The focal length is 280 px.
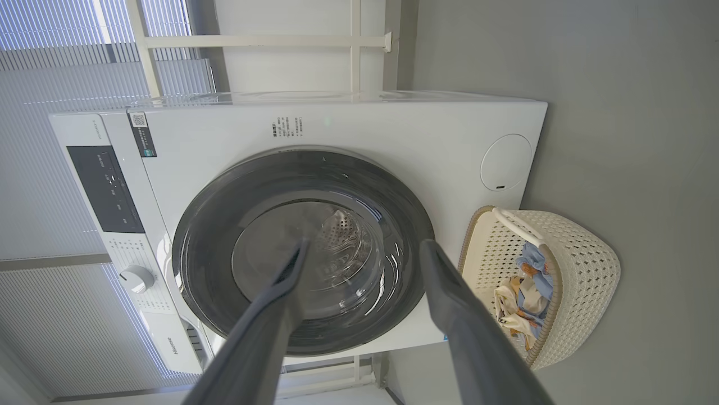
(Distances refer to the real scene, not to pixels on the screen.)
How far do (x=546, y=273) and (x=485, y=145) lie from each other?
238 millimetres

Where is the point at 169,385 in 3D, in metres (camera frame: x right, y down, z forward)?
(-1.159, 1.146, 1.669)

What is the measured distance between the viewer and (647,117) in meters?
0.34

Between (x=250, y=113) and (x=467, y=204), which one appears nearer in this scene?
(x=250, y=113)

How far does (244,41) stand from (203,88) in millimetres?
240

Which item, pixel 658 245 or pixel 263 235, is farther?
pixel 263 235

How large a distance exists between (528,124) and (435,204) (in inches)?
8.41

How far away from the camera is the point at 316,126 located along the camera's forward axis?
0.43 m

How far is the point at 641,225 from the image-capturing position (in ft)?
1.17

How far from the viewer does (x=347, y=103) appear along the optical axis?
429 mm

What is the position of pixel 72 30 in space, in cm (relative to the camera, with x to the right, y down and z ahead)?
(-103.0, -60.6, 94.8)

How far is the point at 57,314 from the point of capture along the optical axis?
135.0 centimetres

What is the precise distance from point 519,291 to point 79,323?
202.6cm

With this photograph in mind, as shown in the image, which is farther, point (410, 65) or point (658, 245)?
point (410, 65)

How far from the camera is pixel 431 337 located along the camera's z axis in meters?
0.69

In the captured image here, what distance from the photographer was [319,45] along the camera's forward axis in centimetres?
109.6

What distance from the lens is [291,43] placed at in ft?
3.53

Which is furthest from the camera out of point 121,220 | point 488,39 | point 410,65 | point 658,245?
point 410,65

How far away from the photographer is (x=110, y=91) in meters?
1.05

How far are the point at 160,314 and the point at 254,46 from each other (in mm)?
982

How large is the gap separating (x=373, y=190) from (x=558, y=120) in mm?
347

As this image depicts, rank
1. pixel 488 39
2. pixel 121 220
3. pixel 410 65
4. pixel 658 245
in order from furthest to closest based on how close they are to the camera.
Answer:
pixel 410 65 > pixel 488 39 > pixel 121 220 > pixel 658 245

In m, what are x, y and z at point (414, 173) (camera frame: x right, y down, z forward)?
(0.098, -0.045, 0.491)
